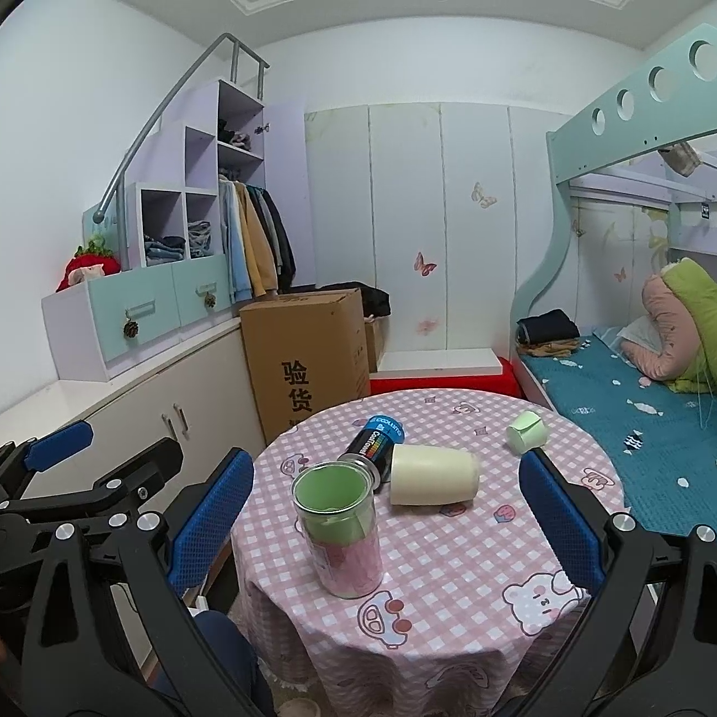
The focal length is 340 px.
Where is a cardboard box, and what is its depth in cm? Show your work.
Pixel: (374, 327)
Edge pixels: (376, 317), (376, 371)
Apparent span = 371 − 317 = 54 px
Actual span ≈ 29.0 cm
Depth = focal length × actual span / apparent span = 340 × 29.0 / 54 = 182.6 cm
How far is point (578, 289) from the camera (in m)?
1.751
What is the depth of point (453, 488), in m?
0.375
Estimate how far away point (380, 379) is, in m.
1.658
